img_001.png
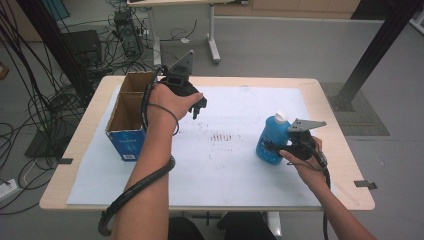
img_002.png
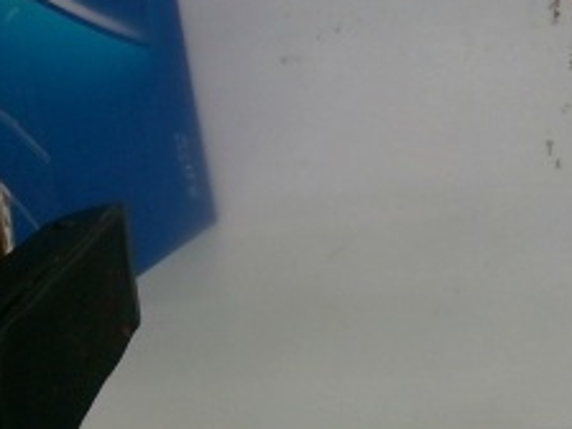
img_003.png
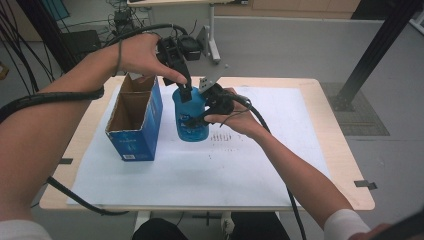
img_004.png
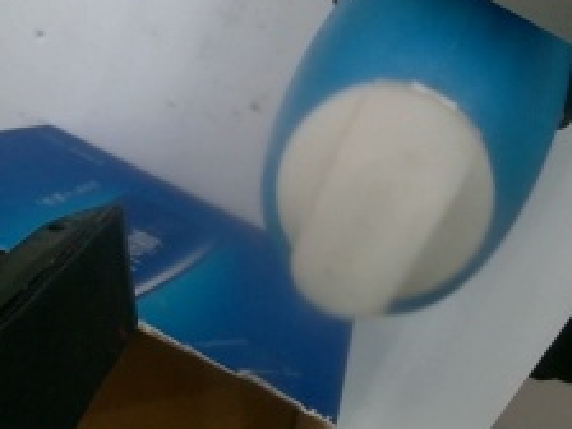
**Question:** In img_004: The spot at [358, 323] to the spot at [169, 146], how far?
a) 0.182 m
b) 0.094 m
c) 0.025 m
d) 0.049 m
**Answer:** a

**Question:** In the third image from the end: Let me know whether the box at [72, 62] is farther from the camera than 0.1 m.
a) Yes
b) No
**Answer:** a

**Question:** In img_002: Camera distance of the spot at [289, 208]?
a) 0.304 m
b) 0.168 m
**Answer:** a

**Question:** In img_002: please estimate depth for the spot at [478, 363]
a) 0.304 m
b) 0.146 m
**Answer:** a

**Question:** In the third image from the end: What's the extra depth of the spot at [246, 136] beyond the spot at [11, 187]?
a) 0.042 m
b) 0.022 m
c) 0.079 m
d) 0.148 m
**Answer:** d

